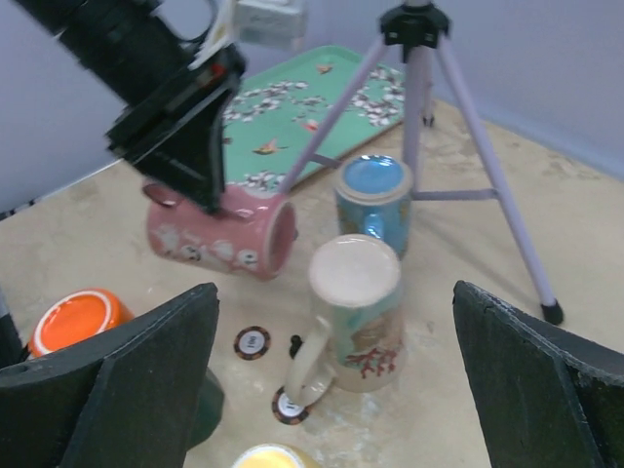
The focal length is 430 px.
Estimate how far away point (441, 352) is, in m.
0.43
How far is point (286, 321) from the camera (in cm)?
47.1
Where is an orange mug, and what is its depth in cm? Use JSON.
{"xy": [90, 311], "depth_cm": 40.0}
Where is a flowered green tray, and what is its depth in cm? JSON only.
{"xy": [279, 107], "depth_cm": 75.6}
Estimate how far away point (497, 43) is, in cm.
63.8
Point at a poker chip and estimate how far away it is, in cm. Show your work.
Pixel: (253, 340)
Opposite edges: (234, 343), (270, 343)
Size in the image = 270 - 234 = 36 px
True size: about 3.9 cm
Depth = focal length * true size / size in the image = 430 * 3.9 / 36 = 46.6 cm
